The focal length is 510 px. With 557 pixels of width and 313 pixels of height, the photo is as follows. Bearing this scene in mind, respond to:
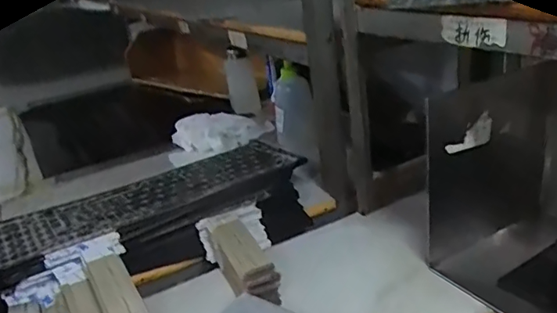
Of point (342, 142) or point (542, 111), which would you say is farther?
point (342, 142)

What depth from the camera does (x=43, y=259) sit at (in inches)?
19.43

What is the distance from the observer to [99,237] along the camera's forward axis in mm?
523

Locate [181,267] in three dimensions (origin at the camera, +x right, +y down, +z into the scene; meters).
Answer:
(-0.104, 0.119, 0.551)

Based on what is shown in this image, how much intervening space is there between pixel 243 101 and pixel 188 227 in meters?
0.537

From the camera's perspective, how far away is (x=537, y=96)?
538 millimetres

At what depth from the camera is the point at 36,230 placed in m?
0.567

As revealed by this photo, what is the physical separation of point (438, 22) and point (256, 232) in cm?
28.8

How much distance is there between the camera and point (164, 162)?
869 millimetres

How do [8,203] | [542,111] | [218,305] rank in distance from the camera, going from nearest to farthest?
[218,305]
[542,111]
[8,203]

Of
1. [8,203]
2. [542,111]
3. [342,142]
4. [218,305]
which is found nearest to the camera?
[218,305]

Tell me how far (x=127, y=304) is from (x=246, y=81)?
67.5 cm

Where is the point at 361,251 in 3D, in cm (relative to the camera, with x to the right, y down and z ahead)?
(8.3, 9.6, 51.7)

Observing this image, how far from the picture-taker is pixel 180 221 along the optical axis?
1.862 ft

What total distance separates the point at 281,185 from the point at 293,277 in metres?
0.152

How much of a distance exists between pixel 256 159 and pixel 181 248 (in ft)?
0.625

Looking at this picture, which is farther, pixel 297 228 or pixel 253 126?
pixel 253 126

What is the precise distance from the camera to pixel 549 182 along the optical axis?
564 millimetres

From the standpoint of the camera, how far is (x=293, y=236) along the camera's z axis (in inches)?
23.11

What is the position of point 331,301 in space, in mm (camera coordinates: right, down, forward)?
(48, 131, 462)

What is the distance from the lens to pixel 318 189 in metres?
0.656

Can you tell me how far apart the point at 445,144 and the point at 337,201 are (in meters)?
0.207

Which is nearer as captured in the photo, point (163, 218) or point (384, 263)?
point (384, 263)
